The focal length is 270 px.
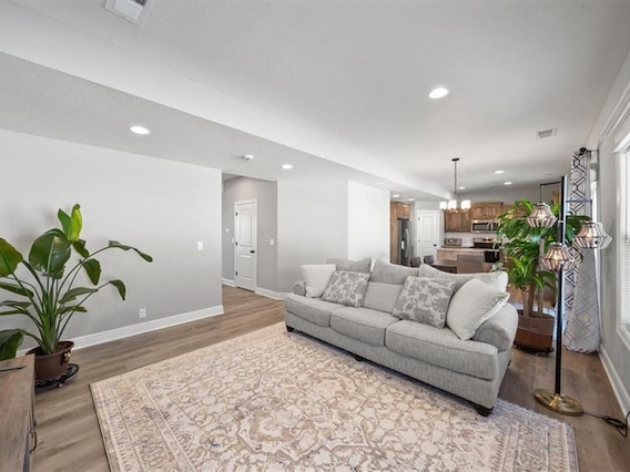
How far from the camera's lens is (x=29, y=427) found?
3.68 ft

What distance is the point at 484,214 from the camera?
802 cm

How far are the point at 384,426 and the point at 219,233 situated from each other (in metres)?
3.47

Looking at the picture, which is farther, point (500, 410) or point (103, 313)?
point (103, 313)

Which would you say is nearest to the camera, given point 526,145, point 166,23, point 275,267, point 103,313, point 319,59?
point 166,23

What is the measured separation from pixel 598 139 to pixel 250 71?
12.2ft

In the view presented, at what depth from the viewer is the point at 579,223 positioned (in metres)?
2.88

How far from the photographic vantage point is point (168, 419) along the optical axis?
188 cm

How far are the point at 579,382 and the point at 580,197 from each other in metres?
2.41

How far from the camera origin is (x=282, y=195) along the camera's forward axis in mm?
5311

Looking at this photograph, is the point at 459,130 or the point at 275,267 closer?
the point at 459,130

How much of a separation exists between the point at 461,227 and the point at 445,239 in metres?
0.66

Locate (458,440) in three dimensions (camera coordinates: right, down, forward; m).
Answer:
(0.91, 1.31, 1.77)

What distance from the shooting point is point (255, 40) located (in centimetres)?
183

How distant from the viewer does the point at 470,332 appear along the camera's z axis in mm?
2186

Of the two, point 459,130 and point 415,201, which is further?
point 415,201

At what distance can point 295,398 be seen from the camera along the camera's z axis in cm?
215

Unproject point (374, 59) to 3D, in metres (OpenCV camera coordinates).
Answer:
(0.44, -1.34, 2.06)

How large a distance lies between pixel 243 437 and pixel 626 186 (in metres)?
3.48

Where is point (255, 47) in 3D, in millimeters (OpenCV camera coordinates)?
(-429, -1343, 1897)

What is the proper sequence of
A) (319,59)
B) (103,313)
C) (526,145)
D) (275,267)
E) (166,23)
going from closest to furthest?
(166,23), (319,59), (103,313), (526,145), (275,267)

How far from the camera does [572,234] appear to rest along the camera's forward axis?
2.93 meters

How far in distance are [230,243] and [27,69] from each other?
520cm
